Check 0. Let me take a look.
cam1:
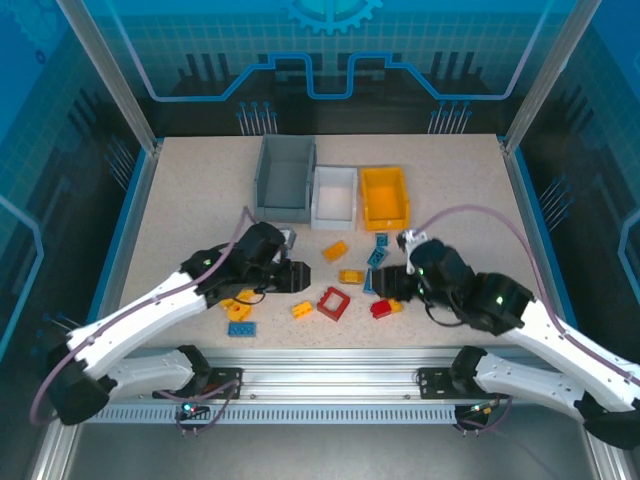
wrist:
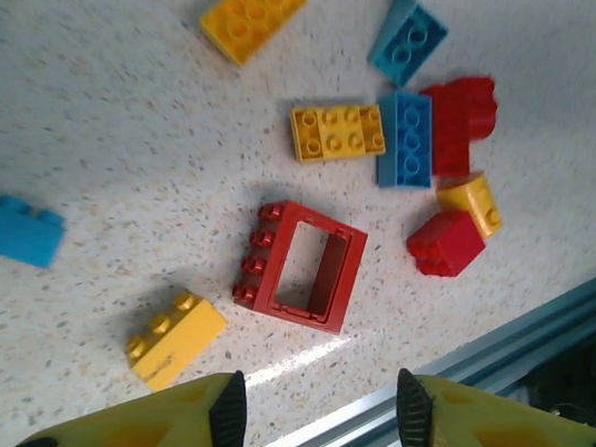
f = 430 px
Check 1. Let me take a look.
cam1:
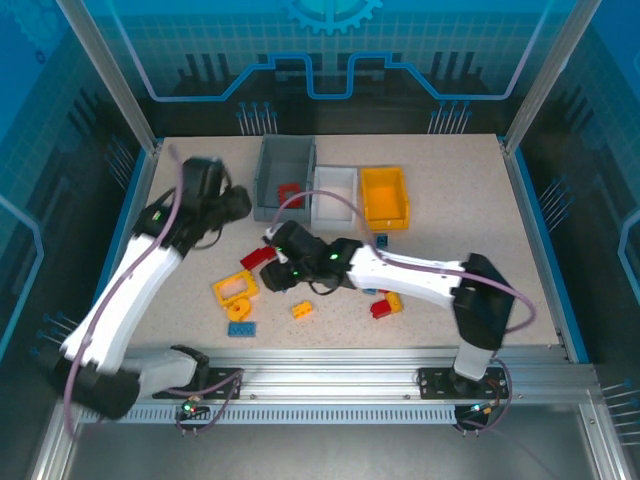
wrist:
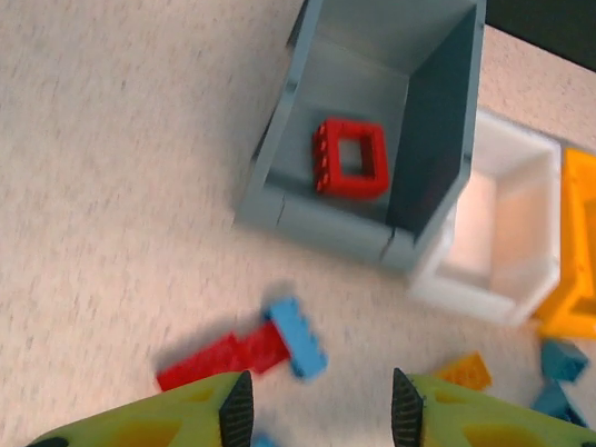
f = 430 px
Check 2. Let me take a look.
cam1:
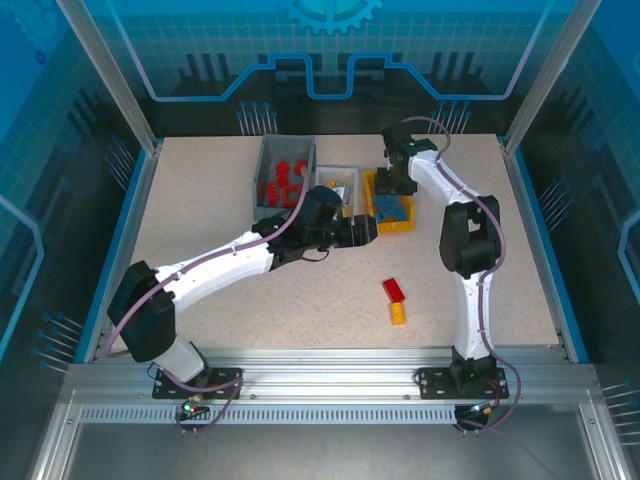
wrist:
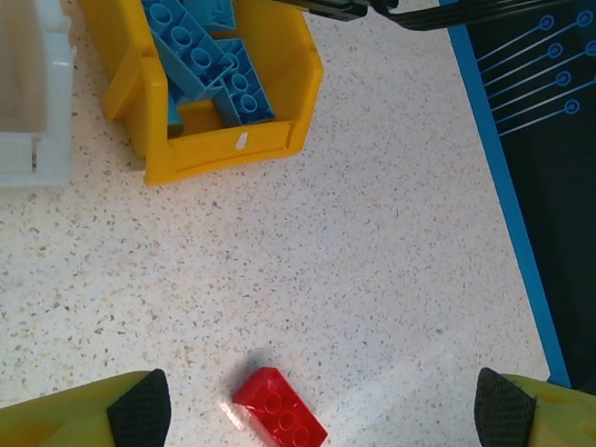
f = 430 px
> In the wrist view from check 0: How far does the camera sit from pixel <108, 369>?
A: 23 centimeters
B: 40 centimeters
A: 23 centimeters
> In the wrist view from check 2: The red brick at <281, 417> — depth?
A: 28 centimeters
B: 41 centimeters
A: 28 centimeters
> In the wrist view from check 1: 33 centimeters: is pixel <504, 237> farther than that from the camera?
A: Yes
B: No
A: Yes
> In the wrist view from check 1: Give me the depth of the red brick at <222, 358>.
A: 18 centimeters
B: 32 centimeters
B: 32 centimeters
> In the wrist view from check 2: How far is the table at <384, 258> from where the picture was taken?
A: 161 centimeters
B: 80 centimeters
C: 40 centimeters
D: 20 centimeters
C: 40 centimeters
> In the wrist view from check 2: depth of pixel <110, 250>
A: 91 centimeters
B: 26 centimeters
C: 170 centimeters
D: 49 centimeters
B: 26 centimeters
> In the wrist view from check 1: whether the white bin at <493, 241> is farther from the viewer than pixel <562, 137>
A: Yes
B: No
B: No
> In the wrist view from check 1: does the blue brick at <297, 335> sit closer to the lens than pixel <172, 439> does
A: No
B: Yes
A: No
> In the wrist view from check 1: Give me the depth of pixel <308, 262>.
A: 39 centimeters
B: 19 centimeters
A: 39 centimeters
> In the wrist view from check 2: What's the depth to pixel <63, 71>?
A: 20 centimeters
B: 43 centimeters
A: 20 centimeters
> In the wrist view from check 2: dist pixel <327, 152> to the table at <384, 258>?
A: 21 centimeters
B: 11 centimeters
B: 11 centimeters
